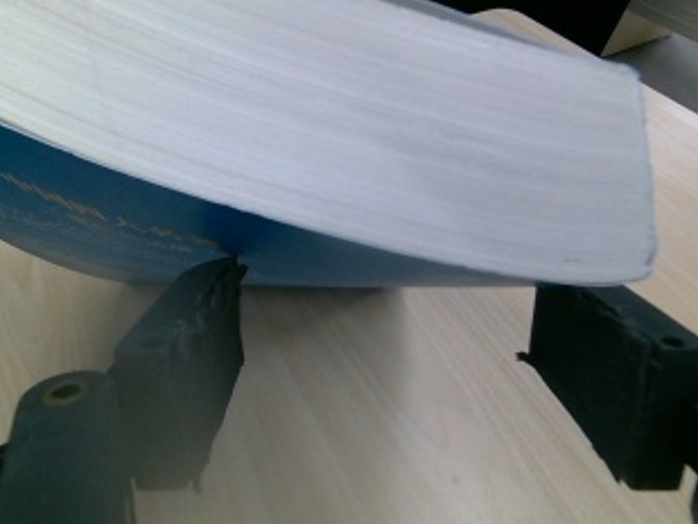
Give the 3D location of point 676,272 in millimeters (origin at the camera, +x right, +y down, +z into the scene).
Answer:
(206, 6, 309)

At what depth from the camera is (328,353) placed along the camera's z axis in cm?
27.2

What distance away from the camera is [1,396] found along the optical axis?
0.254 metres

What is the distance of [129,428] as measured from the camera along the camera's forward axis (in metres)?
0.069

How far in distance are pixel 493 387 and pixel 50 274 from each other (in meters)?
0.274

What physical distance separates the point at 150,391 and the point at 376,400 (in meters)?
0.198

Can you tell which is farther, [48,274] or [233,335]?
[48,274]

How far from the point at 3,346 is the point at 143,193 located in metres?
0.261

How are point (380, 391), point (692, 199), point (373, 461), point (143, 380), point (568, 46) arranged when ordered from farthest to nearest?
point (568, 46), point (692, 199), point (380, 391), point (373, 461), point (143, 380)

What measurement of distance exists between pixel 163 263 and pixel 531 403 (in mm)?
201

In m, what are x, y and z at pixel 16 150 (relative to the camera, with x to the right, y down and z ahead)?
(-0.051, -0.017, 0.075)

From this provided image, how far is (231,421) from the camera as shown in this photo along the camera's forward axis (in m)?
0.247

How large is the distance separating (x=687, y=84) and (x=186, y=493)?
1.997 meters

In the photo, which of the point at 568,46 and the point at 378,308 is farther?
the point at 568,46

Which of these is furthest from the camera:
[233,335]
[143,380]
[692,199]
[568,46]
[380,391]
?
[568,46]

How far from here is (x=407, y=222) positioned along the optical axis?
0.075m

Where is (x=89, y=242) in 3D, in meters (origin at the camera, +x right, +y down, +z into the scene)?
(-0.070, -0.005, 0.132)

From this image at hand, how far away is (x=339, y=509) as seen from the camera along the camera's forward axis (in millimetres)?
221

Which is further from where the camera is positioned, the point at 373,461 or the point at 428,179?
the point at 373,461

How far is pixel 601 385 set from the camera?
8.2 centimetres

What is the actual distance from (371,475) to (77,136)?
205 mm

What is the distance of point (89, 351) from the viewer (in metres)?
0.272

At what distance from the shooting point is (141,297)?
0.295m
